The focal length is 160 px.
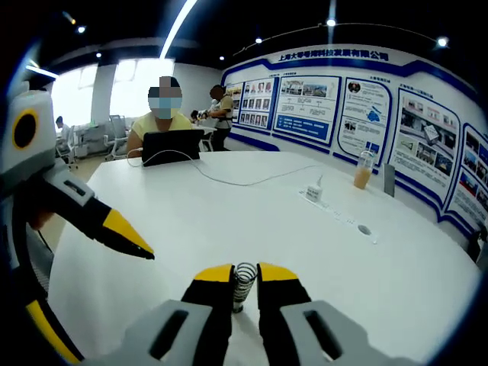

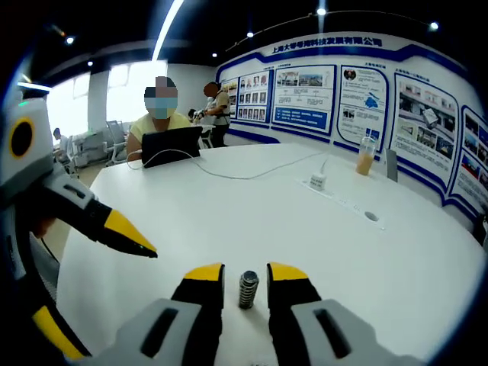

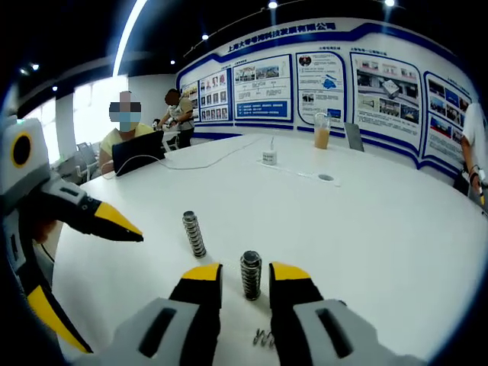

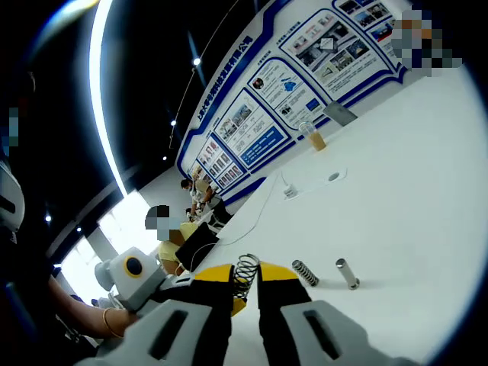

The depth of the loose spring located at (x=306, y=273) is nineteen centimetres.
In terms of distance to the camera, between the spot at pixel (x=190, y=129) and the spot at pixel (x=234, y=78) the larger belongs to the spot at pixel (x=190, y=129).
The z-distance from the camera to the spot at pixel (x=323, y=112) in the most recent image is ninety centimetres.
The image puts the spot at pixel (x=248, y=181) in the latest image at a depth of three hundred forty-two centimetres.
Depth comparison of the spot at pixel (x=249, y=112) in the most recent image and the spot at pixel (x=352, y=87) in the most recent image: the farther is the spot at pixel (x=249, y=112) in the most recent image.
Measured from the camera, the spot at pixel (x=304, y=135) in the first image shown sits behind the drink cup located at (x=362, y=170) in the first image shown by one hundred seventy-one centimetres.
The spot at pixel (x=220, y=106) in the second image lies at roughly two hundred fifteen centimetres from the camera.
